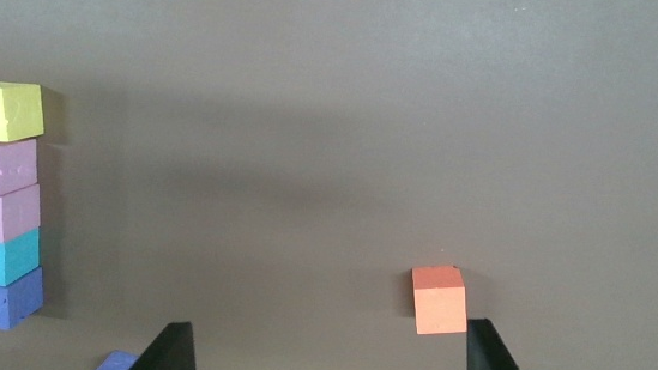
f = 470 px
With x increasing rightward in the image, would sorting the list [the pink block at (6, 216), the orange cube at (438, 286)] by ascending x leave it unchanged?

yes

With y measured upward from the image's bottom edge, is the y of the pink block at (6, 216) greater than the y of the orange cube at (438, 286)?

yes

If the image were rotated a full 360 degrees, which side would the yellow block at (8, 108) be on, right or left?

left

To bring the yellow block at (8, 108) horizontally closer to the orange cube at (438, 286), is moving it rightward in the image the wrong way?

no

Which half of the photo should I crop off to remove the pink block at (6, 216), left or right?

left

